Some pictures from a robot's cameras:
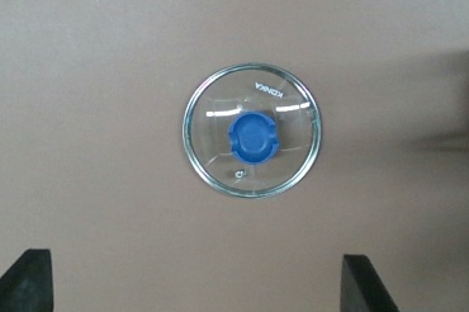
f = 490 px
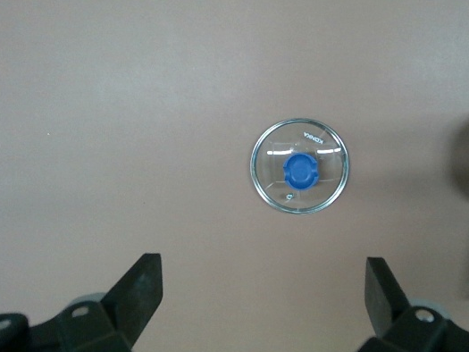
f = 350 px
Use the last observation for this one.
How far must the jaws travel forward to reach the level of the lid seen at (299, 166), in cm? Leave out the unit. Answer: 40.0
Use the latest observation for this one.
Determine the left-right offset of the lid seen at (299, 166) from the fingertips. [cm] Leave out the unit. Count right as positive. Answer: 3.2
